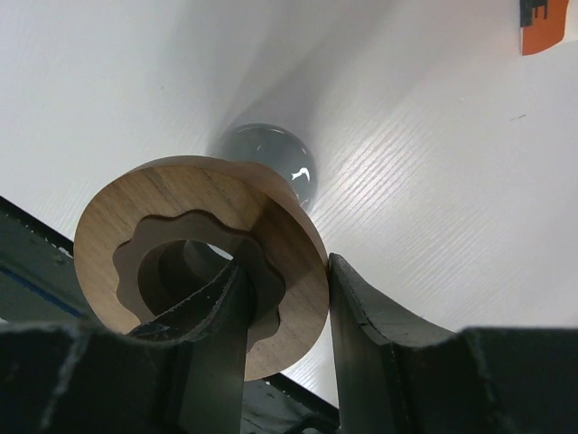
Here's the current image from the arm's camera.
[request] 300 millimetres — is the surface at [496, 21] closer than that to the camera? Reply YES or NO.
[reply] YES.
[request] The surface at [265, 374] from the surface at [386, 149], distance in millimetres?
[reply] Roughly 183 millimetres.
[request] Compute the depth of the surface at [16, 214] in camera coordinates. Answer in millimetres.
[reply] Roughly 312 millimetres.
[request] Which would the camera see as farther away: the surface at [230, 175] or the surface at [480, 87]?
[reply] The surface at [480, 87].
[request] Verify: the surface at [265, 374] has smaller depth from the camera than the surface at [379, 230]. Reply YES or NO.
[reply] YES.
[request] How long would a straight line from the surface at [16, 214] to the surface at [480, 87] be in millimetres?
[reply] Roughly 392 millimetres.
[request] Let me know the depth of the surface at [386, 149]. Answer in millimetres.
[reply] Roughly 264 millimetres.
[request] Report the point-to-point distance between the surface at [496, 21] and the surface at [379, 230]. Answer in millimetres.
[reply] Roughly 163 millimetres.
